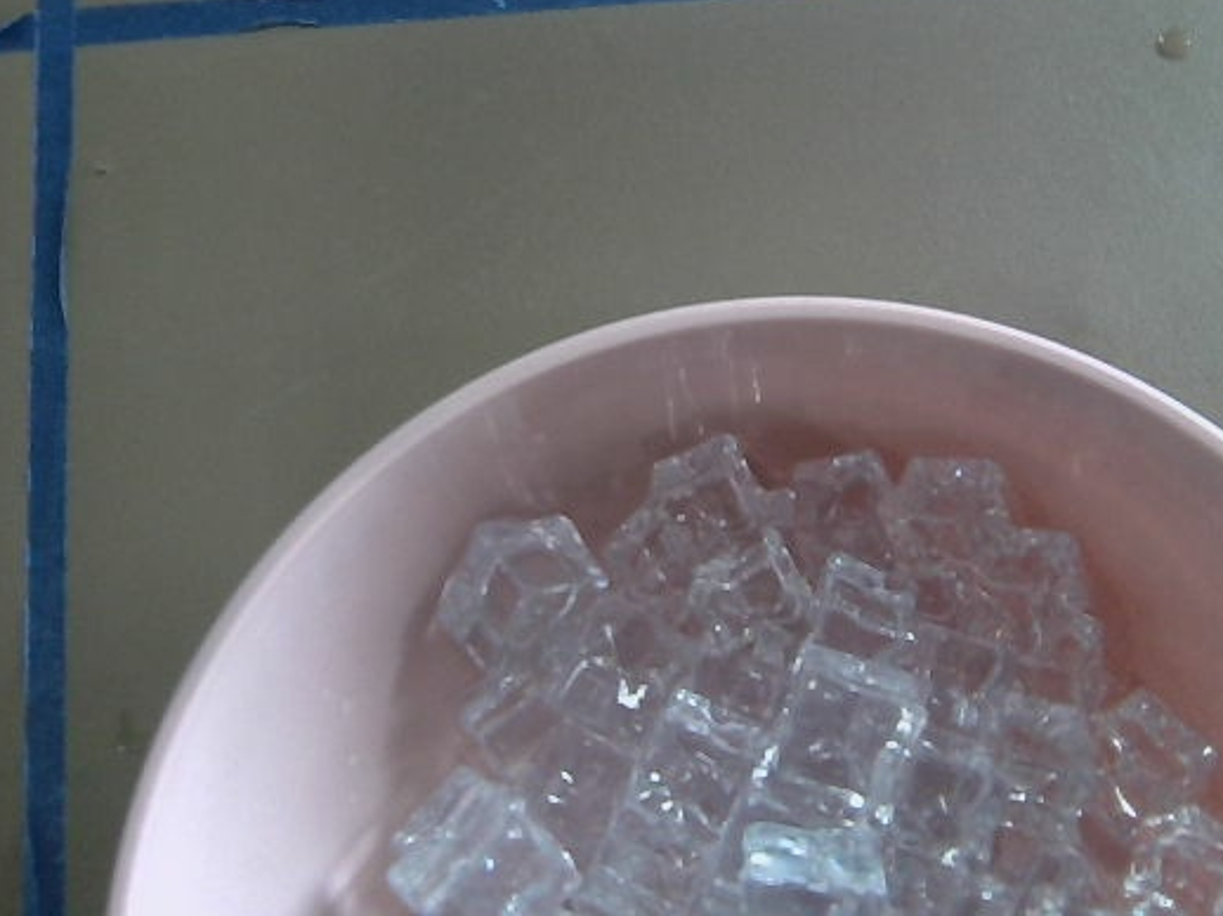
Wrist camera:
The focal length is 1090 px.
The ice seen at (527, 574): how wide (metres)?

0.032 m

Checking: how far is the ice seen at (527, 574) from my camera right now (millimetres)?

216 mm

